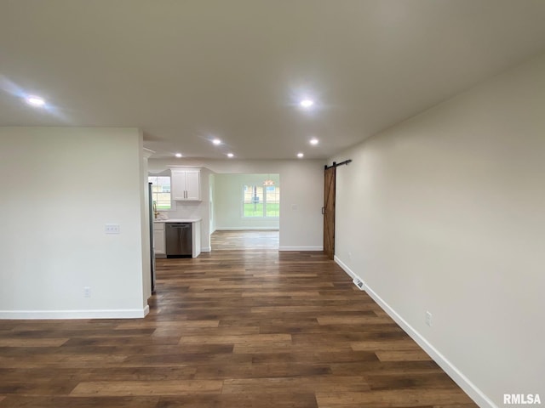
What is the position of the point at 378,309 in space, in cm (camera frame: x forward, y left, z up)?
(341, -149, -149)

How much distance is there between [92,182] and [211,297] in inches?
92.0

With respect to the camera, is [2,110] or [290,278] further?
[290,278]

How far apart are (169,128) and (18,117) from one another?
155 centimetres

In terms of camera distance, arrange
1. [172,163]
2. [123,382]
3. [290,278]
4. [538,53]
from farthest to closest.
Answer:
[172,163], [290,278], [123,382], [538,53]

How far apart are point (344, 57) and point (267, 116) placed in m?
1.26

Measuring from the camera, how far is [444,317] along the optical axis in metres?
2.27

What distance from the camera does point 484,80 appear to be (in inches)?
71.7

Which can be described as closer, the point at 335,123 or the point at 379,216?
the point at 335,123

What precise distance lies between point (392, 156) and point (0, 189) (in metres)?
5.06

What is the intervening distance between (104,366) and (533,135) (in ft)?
12.7

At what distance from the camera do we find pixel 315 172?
6680 mm

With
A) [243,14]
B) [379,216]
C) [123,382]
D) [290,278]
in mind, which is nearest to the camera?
[243,14]

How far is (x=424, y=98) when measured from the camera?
7.14 ft

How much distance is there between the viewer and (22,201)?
10.2 ft

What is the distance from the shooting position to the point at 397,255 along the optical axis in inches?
121

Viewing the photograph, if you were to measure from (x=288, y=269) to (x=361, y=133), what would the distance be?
3086 millimetres

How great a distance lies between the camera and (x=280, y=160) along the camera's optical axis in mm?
6598

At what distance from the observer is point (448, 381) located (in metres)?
2.12

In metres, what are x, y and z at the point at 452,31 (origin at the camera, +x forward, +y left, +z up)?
(1.24, -0.92, 0.89)

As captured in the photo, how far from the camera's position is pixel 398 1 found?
106 cm

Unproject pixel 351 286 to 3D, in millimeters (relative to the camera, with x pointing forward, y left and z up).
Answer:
(4293, -1394, -1455)

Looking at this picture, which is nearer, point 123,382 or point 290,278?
point 123,382
